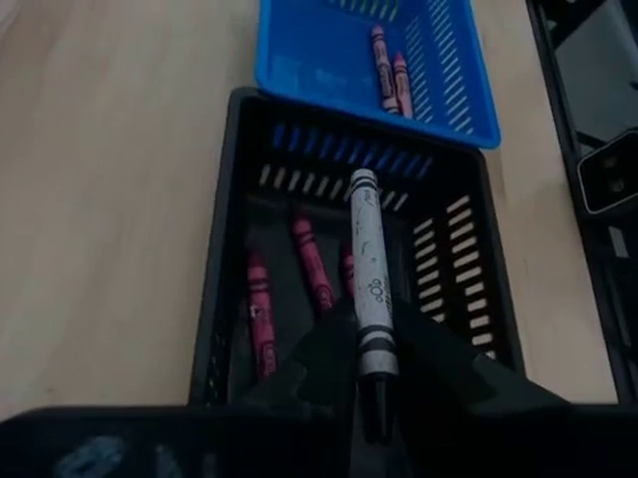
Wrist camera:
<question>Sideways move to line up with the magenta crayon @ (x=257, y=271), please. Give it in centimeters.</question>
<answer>left: 4.3 centimeters</answer>
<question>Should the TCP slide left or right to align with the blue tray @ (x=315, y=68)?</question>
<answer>left</answer>
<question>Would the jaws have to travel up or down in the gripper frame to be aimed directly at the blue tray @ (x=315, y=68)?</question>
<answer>up</answer>
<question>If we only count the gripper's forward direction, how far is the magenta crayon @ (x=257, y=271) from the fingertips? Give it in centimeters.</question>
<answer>about 7.0 centimeters</answer>
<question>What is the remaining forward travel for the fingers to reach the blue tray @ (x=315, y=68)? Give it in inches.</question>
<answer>about 6.9 inches</answer>
